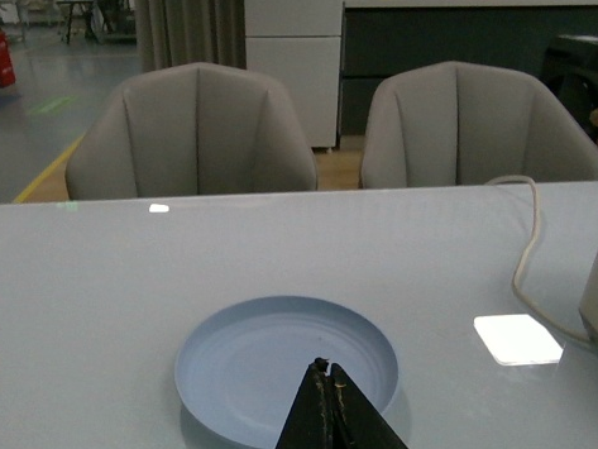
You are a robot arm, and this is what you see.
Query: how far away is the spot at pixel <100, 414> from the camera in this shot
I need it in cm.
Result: 41.2
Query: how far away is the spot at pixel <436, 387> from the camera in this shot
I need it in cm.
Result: 45.2
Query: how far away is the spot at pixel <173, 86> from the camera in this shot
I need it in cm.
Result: 100.8
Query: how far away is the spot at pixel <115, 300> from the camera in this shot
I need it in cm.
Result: 57.0
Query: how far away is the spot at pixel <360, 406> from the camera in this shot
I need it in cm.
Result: 8.3
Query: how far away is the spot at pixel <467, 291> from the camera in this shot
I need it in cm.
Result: 59.4
